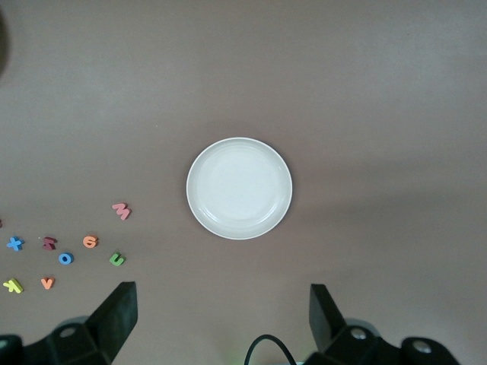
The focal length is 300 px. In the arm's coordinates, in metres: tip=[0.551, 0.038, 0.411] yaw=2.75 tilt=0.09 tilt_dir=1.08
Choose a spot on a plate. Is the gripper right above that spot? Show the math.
Plate: at (239, 184)
Where the gripper would land: (239, 172)
Gap right in the picture ≈ 0.000 m
Gap up in the picture ≈ -0.024 m
Picture right, in the arm's axes = (cos(yaw), sin(yaw)) = (cos(2.75), sin(2.75)) = (-0.924, 0.382)
Picture up, in the arm's axes = (-sin(yaw), cos(yaw)) = (-0.382, -0.924)
Move = gap right × picture right + gap up × picture up = 0.000 × (-0.924, 0.382) + (-0.024) × (-0.382, -0.924) = (0.009, 0.022) m
Goal = tip + move = (0.551, 0.038) + (0.009, 0.022) = (0.560, 0.060) m
Length of the move = √(0.009² + 0.022²) = 0.024 m
Lined up (within 0.02 m)? 0.024 ≥ 0.02, so no
